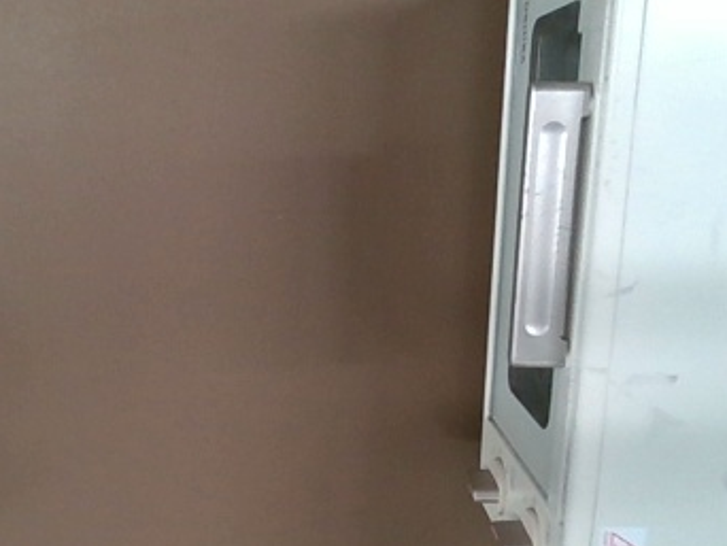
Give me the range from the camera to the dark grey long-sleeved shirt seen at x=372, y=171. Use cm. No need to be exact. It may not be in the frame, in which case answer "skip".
skip
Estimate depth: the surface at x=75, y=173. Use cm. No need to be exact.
55 centimeters
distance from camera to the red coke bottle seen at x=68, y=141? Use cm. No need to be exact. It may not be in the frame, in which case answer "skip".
skip
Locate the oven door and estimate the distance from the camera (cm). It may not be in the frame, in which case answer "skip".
x=547, y=224, 40 centimeters
